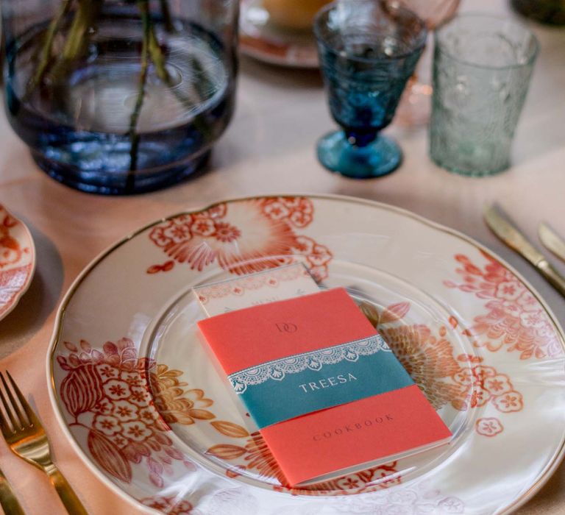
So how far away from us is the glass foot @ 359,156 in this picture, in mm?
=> 879 mm
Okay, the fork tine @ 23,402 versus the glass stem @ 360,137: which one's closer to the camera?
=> the fork tine
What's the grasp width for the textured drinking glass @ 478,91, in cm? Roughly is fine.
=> 7 cm
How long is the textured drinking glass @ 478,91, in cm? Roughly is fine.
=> 12 cm
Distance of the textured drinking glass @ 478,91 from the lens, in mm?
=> 845 mm
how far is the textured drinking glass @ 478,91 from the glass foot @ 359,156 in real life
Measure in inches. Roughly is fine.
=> 4 in
